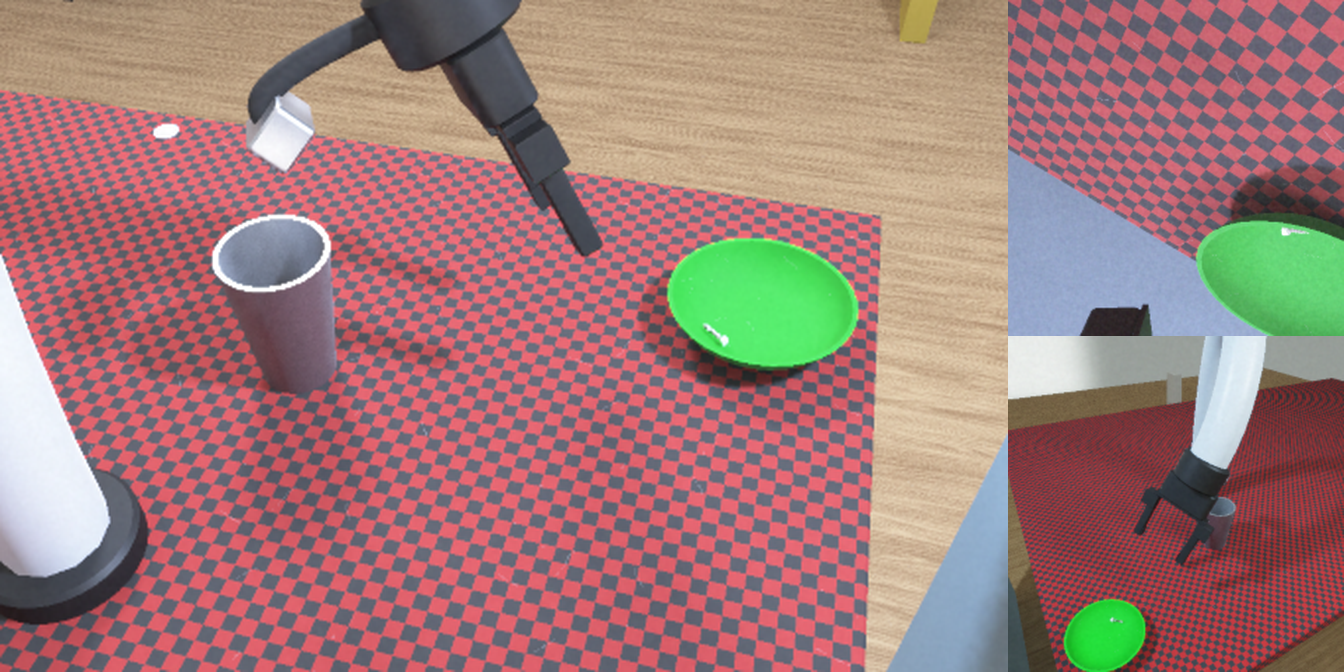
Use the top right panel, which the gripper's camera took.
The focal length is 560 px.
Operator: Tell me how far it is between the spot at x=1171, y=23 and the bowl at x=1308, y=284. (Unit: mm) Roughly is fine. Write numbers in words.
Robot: one hundred seventy-five millimetres
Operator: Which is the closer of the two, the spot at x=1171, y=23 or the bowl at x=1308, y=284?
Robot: the spot at x=1171, y=23
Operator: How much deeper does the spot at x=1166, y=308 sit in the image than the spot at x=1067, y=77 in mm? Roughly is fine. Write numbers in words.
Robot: two hundred twenty-five millimetres
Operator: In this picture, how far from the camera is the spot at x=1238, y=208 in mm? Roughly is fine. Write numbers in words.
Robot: three hundred four millimetres
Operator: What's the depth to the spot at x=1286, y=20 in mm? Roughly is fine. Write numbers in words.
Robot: two hundred four millimetres
